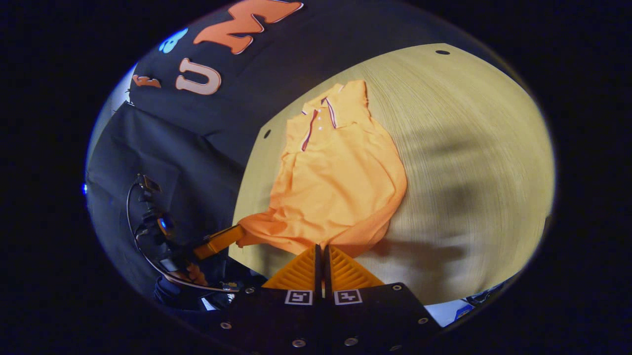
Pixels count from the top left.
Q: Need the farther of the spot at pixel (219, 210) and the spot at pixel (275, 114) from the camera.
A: spot at pixel (219, 210)
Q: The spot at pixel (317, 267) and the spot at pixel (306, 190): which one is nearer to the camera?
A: spot at pixel (317, 267)
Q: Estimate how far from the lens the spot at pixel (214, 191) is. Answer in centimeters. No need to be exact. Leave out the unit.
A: 100
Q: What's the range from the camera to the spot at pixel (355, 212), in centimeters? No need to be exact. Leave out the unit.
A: 21
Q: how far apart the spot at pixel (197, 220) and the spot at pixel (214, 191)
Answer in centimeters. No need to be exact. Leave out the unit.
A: 28
